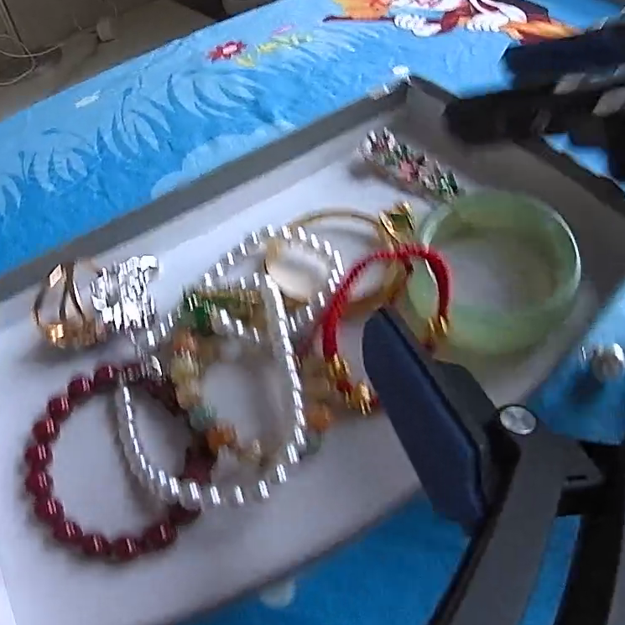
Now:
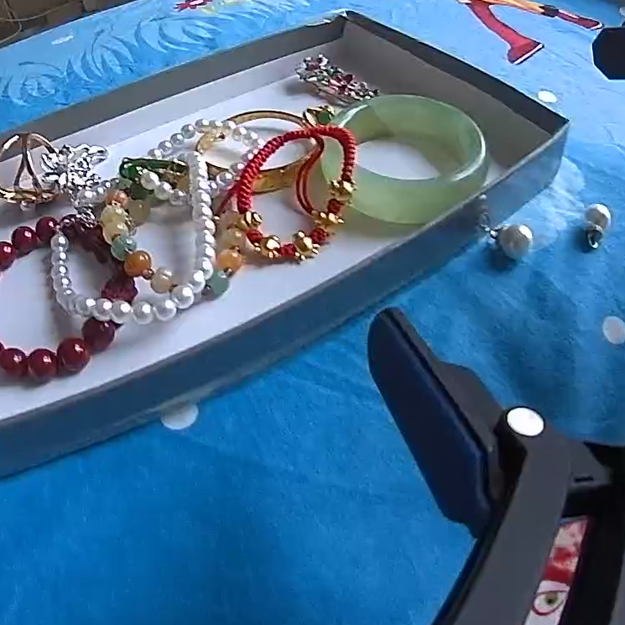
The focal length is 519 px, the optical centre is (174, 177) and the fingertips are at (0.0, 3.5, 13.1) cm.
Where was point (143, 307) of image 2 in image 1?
[234, 492]
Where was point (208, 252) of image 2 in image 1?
[299, 420]
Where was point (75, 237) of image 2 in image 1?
[139, 384]
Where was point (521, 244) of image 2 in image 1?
[614, 367]
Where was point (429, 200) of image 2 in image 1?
[525, 331]
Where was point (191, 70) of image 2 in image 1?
[244, 163]
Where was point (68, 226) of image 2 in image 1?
[131, 376]
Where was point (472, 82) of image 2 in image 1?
[556, 167]
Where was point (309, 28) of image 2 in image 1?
[370, 100]
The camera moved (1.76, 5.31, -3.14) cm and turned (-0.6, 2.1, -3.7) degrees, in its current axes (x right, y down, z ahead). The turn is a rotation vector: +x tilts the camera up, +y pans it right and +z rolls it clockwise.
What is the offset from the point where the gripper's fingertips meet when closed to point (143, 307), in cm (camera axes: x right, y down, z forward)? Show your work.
Same point in image 1: (234, 492)
Lens distortion: too large to triangulate
Estimated depth ≈ 16.9 cm
Right of the camera = (x - centre x) * depth / focal length = (143 - 174) * 16.9 / 519 = -1.0 cm
Down from the camera = (y - centre y) * depth / focal length = (307 - 177) * 16.9 / 519 = 4.2 cm
Offset = (right, down, depth) - fingertips = (-1.0, 4.2, 16.9) - (0.0, 3.5, 13.1) = (-1.0, 0.7, 3.8) cm
Would closing now pinch that exact spot? no
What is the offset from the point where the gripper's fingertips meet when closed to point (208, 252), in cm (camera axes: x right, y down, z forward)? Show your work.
Same point in image 1: (299, 420)
Lens distortion: too large to triangulate
Estimated depth ≈ 18.7 cm
Right of the camera = (x - centre x) * depth / focal length = (208 - 174) * 18.7 / 519 = 1.2 cm
Down from the camera = (y - centre y) * depth / focal length = (252 - 177) * 18.7 / 519 = 2.7 cm
Offset = (right, down, depth) - fingertips = (1.2, 2.7, 18.7) - (0.0, 3.5, 13.1) = (1.2, -0.8, 5.6) cm
Would closing now pinch that exact spot? no
